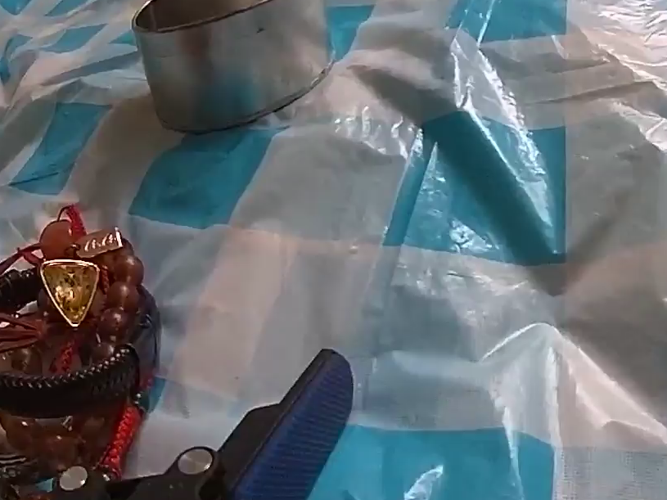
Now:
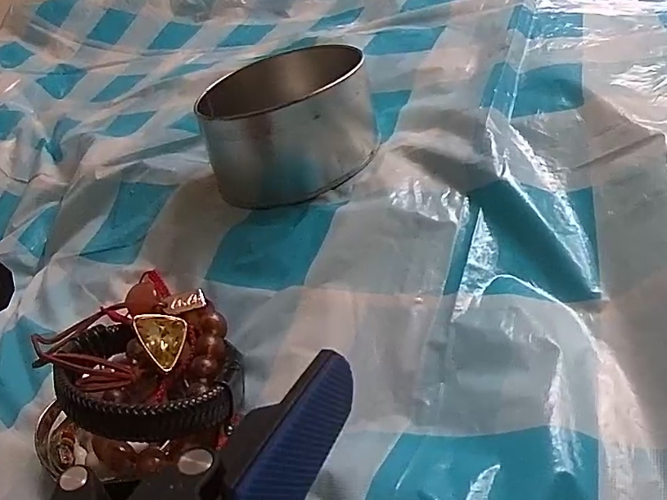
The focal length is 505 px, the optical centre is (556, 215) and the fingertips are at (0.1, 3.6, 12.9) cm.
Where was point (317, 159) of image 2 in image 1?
[259, 77]
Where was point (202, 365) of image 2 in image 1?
[112, 320]
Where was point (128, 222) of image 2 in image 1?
[59, 148]
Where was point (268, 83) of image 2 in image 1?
out of view
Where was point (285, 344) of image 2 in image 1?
[204, 293]
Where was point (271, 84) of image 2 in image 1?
out of view
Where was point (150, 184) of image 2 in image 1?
[85, 104]
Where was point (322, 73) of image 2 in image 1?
out of view
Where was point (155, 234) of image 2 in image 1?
[83, 161]
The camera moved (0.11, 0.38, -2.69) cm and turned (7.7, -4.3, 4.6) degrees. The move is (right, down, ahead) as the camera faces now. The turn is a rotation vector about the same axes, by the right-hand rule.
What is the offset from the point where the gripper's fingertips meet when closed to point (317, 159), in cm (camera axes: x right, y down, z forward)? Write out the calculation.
Match in image 1: (259, 77)
Lens distortion: too large to triangulate
Estimated depth ≈ 21.5 cm
Right of the camera ≈ -11.1 cm
Down from the camera ≈ -2.6 cm
From the fingertips = (right, down, depth) - fingertips = (-11.1, -2.6, 21.5) - (0.1, 3.6, 12.9) = (-11.2, -6.2, 8.6) cm
Between the fingers? no
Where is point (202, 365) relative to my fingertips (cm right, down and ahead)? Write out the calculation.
Match in image 1: (112, 320)
Lens distortion: too large to triangulate
Estimated depth ≈ 13.0 cm
Right of the camera ≈ -11.6 cm
Down from the camera ≈ 4.9 cm
From the fingertips = (right, down, depth) - fingertips = (-11.6, 4.9, 13.0) - (0.1, 3.6, 12.9) = (-11.7, 1.3, 0.1) cm
Between the fingers? no
